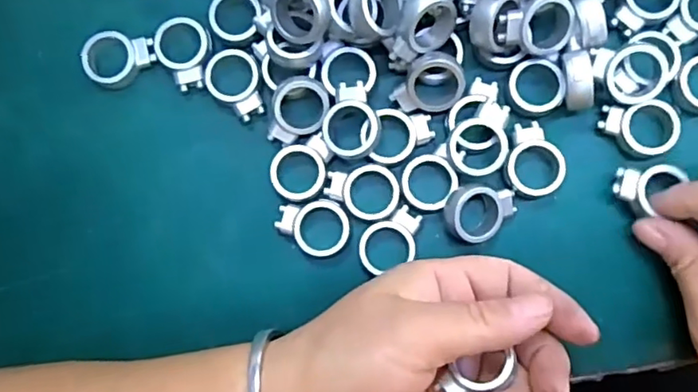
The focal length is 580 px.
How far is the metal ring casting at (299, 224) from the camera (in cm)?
26.6
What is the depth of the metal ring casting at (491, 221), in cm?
26.1
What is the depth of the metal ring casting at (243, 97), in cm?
27.2
